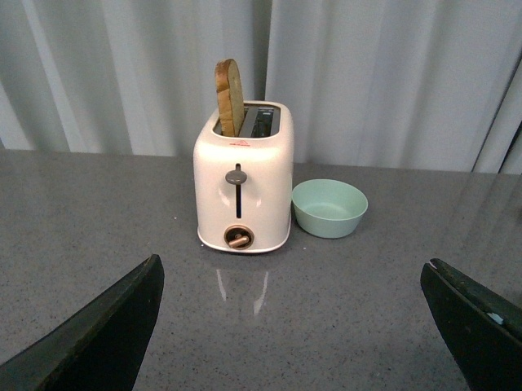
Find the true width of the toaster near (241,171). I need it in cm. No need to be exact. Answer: around 12 cm
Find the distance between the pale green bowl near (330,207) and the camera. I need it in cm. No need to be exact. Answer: around 57 cm
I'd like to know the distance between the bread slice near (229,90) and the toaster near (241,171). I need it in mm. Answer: around 124 mm
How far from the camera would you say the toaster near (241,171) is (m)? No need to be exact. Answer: around 0.37 m
